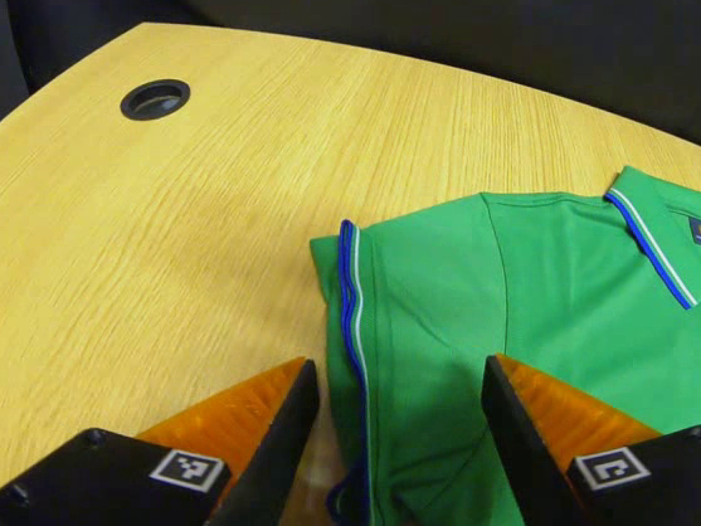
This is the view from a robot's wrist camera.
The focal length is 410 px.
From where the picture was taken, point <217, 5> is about 12 in away.
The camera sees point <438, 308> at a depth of 7 in.
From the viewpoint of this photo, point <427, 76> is 11 in away.
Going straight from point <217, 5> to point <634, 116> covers 17 in.
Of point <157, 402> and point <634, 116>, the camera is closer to point <157, 402>.
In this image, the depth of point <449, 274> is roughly 7 in.
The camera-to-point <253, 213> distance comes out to 8 in.
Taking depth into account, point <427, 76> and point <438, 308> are 9 in apart.
